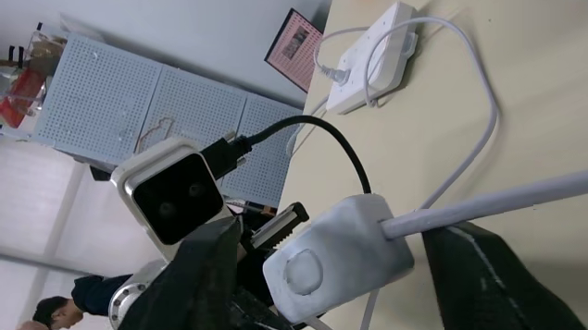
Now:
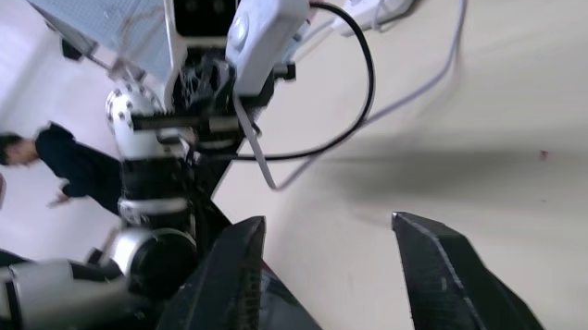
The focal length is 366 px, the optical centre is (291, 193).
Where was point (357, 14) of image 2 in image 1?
[347, 95]
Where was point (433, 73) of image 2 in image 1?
[455, 158]
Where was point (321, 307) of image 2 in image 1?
out of view
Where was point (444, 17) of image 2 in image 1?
[445, 86]
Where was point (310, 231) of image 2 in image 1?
out of view
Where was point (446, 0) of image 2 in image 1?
[441, 66]
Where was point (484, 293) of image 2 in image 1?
on the gripper
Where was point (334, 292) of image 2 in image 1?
out of view
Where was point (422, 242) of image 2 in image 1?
on the gripper
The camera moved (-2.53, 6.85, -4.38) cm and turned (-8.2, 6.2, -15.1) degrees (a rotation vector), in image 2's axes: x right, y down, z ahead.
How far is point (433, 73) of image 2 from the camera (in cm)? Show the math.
Same point in image 1: (455, 158)
Lens distortion: small
Corrected for the turn = (455, 158) rotated by (8.2, -6.2, 15.1) degrees = (422, 145)
Parallax in y = 145 - 73 = 72 px
Pixels from centre = 145 - 193 = -48 px
Depth = (focal length * move down - pixels from centre * move ahead) / parallax = (366 * 6.85 - (-48) * (-4.38)) / 72 = (2507.1 - 210.24) / 72 = 2296.86 / 72 = 31.9 cm
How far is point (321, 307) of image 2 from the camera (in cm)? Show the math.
Same point in image 1: out of view, so can't triangulate
Depth: about 28.8 cm
